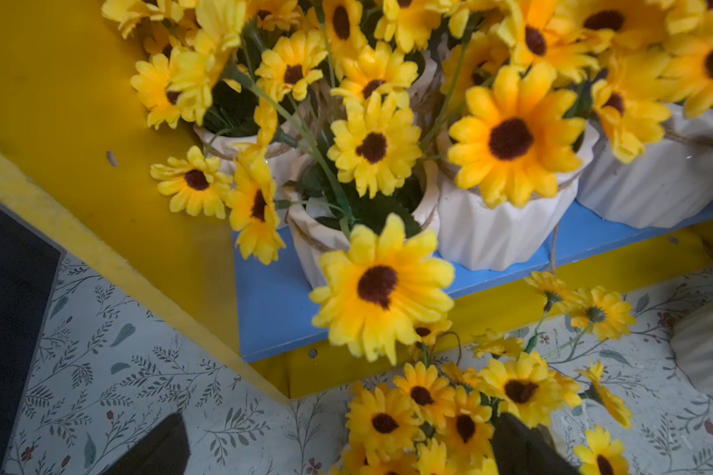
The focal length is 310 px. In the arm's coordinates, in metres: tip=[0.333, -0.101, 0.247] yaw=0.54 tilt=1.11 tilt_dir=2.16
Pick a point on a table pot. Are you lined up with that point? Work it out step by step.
Table pot: at (423, 436)
Going straight down, the gripper lands at: (357, 459)
Error right in the image ≈ 0.033 m
Error up in the image ≈ 0.006 m
Image right, in the arm's axes = (cos(yaw), sin(yaw)) = (cos(0.54), sin(0.54)) = (0.858, 0.514)
Image up, in the arm's axes = (-sin(yaw), cos(yaw)) = (-0.514, 0.858)
Move = error right · image right + error up · image up = 0.033 · (0.858, 0.514) + 0.006 · (-0.514, 0.858) = (0.025, 0.022) m
New position = tip + move = (0.333, -0.101) + (0.025, 0.022) = (0.358, -0.079) m
Length of the move = √(0.025² + 0.022²) = 0.033 m
Lined up (within 0.02 m)? 0.033 ≥ 0.02, so no
